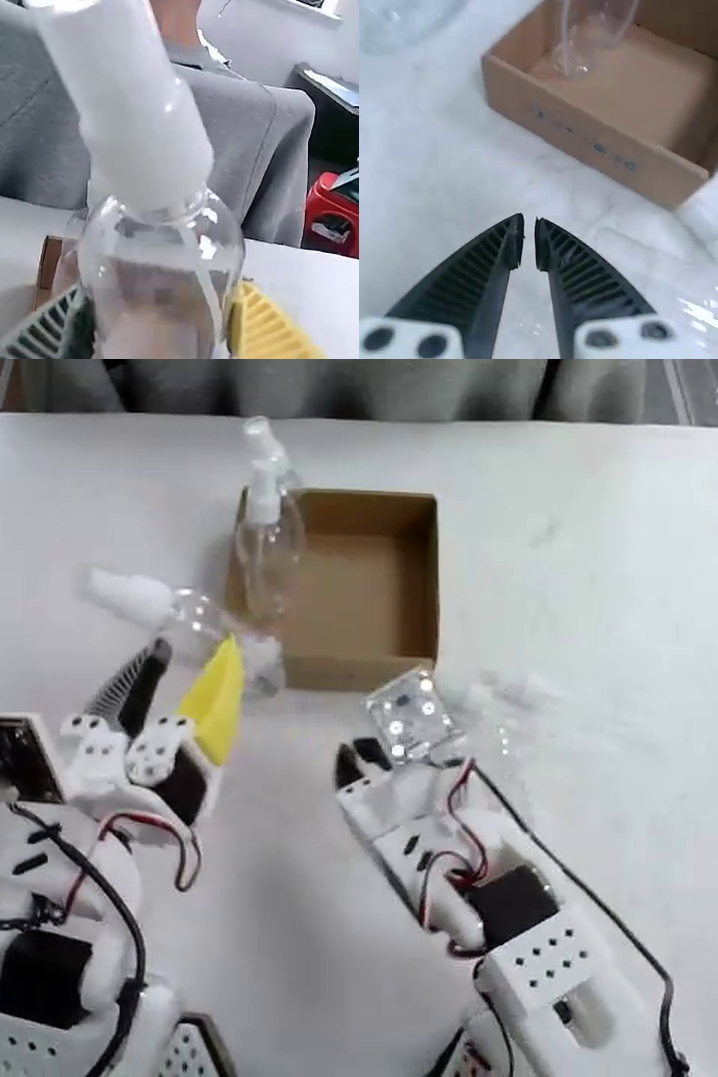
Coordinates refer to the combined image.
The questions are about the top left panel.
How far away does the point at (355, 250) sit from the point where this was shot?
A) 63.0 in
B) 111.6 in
A
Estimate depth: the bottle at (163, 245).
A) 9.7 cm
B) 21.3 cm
A
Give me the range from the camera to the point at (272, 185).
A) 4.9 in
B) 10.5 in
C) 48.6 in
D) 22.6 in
D
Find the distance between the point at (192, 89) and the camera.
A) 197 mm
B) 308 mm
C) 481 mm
C
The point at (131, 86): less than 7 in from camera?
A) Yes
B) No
A
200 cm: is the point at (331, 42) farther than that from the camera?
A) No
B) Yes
B
